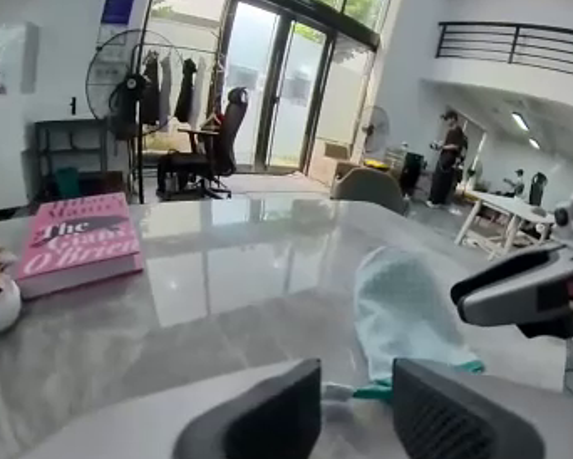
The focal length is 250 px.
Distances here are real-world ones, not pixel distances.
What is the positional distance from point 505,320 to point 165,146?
3.30 metres

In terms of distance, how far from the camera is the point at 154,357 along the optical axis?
0.722 feet

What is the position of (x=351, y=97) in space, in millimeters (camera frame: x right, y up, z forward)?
(980, 2207, 3827)

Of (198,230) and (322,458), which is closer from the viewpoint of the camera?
(322,458)

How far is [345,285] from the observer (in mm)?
359

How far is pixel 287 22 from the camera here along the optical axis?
2.98 metres

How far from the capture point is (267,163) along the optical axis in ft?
12.60

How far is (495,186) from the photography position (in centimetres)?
385.5

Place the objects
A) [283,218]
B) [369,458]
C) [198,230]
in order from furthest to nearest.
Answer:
[283,218], [198,230], [369,458]

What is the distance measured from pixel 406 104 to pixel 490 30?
6.728ft

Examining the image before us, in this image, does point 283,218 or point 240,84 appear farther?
point 240,84

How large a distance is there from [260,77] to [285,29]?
0.78 meters

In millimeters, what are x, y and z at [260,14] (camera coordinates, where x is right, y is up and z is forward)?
(-496, 2807, 2824)

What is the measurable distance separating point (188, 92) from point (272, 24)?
155.2cm

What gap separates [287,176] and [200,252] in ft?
12.10

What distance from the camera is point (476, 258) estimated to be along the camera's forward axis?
50.2 centimetres

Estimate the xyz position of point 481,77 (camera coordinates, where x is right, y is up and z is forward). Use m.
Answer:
(3.086, 2.649, 3.014)

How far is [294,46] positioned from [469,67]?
9.869ft

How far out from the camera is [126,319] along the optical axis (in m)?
0.26

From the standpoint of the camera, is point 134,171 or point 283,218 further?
point 134,171

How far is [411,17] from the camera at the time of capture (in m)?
3.15

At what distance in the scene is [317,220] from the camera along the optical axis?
0.58m

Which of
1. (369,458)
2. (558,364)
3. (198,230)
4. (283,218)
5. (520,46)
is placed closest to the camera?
(369,458)
